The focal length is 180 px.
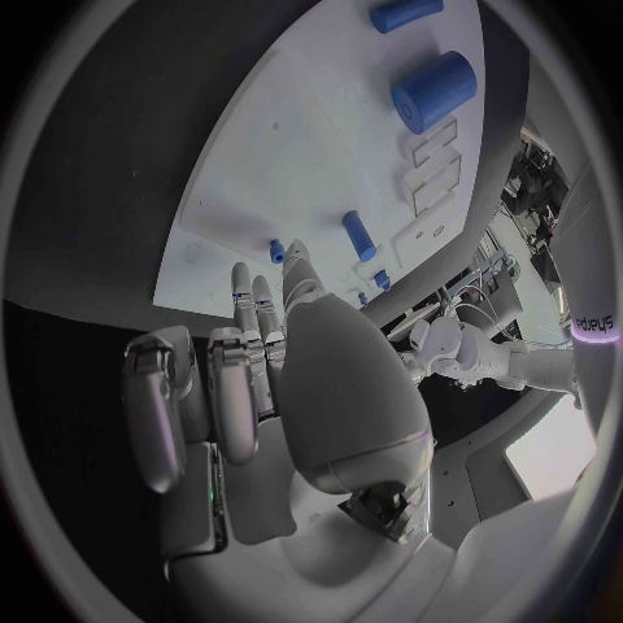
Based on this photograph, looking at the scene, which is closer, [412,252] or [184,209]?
[184,209]

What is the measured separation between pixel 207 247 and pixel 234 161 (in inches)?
2.87

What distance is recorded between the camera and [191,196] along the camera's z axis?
0.289 ft

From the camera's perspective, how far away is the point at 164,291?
15.1 cm

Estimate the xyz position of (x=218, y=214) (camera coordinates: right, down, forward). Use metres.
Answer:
(-0.061, -0.053, 0.106)

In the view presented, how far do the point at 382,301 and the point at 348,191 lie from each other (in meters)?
0.366

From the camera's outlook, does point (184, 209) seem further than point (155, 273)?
No

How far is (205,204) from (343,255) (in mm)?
157

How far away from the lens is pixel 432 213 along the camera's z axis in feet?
0.621

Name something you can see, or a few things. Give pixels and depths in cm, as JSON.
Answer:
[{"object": "small peg", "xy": [277, 251], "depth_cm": 13.9}]

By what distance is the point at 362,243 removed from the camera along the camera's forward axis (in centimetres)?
13.6

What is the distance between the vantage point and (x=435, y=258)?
351 millimetres

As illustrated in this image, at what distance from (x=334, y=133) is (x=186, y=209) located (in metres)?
0.104

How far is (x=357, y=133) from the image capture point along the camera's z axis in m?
0.100

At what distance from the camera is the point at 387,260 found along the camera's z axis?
256mm

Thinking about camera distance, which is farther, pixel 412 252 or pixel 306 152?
pixel 412 252

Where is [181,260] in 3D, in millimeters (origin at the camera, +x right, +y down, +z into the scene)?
(-115, -37, 134)

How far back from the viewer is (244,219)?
0.118m
